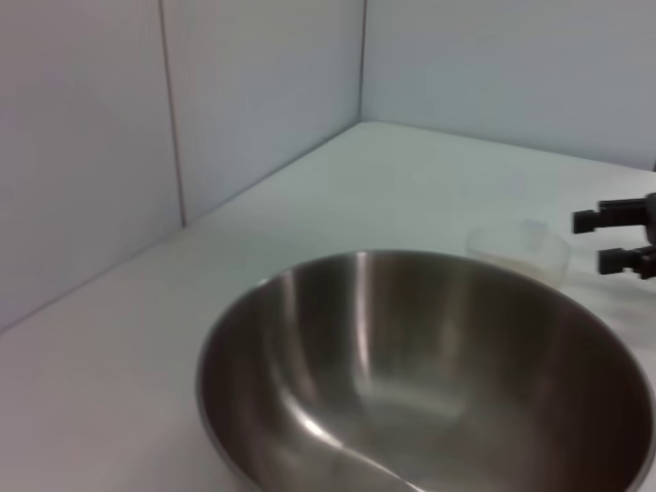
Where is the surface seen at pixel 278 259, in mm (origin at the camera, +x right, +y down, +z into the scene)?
(-39, 10, 571)

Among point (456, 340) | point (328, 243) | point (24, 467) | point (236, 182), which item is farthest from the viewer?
point (236, 182)

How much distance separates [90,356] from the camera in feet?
1.49

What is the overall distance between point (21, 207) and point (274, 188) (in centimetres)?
30.1

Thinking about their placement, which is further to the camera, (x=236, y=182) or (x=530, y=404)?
(x=236, y=182)

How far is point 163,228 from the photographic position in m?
0.60

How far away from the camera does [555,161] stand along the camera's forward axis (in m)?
0.78

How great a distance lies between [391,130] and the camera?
2.864ft

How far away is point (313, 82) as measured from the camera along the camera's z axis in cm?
76.8

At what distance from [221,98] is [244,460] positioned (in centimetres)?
39.5

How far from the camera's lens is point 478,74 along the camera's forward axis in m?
0.81

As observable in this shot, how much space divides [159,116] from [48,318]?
194 mm

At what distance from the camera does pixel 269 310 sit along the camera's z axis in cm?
37.7

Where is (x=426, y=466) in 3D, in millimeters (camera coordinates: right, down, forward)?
(62, 128, 368)

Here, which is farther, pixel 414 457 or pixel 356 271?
pixel 356 271

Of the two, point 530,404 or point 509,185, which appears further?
point 509,185

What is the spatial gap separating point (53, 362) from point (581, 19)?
2.163ft

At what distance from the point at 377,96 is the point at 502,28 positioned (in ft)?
0.64

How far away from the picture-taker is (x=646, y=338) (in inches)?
18.72

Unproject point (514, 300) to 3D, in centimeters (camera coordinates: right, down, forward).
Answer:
(12.1, 3.3, 39.5)

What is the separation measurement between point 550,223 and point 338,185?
9.15 inches

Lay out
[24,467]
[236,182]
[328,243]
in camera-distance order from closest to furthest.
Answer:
[24,467] < [328,243] < [236,182]

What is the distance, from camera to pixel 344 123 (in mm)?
878
